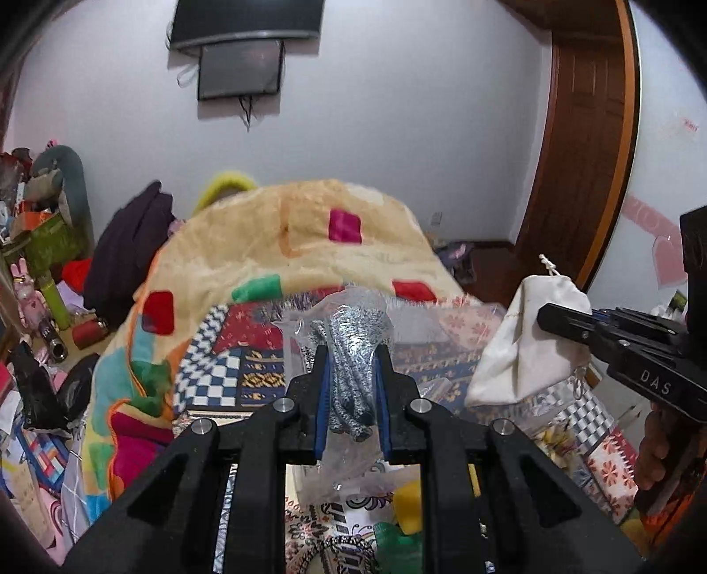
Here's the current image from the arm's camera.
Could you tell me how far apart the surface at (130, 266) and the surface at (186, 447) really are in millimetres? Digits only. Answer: 665
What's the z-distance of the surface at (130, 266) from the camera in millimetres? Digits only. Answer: 488
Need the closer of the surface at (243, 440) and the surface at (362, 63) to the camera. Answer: surface at (243, 440)
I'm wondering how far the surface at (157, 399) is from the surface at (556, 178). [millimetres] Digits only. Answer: 2372
